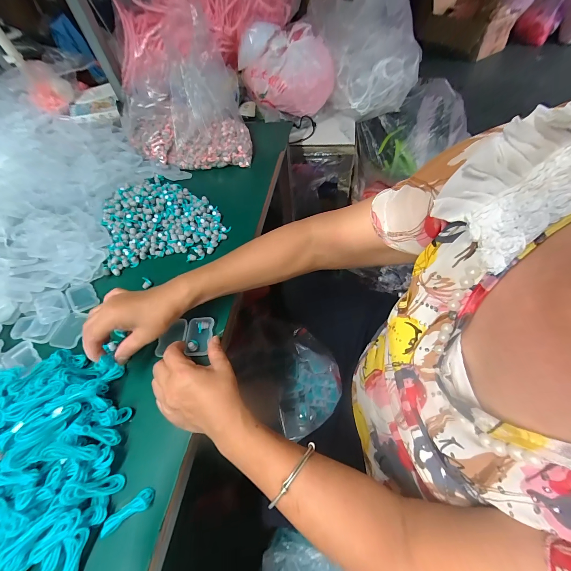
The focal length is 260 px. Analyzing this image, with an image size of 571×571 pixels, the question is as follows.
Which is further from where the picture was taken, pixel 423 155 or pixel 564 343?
pixel 423 155

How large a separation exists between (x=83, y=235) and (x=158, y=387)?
334 mm

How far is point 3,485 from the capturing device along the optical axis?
262 mm

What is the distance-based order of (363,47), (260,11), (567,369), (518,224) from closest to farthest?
(567,369), (518,224), (260,11), (363,47)

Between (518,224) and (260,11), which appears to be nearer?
(518,224)

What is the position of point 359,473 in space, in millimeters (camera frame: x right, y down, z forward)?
(74, 189, 262)

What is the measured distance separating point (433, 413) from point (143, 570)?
30.6 centimetres

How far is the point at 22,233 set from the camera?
19.42 inches

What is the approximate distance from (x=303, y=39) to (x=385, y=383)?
2.774 ft

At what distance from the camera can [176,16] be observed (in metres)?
0.631

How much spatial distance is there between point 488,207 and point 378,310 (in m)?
0.313

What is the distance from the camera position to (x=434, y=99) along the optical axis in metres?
0.748

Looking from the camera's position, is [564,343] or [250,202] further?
[250,202]

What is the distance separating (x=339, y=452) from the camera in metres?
0.504

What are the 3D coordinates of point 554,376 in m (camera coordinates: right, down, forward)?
(0.161, 0.054, 0.155)

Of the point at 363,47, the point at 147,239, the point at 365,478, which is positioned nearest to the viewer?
the point at 365,478

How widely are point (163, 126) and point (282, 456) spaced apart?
0.703 metres

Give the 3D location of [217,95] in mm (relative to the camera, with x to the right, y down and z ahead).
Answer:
(-166, -461, 630)

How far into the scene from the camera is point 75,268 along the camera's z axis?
1.453ft

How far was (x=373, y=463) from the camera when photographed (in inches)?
14.86

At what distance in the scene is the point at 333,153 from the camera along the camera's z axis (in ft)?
2.546

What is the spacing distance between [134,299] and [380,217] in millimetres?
293

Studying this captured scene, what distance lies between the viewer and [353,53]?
767mm
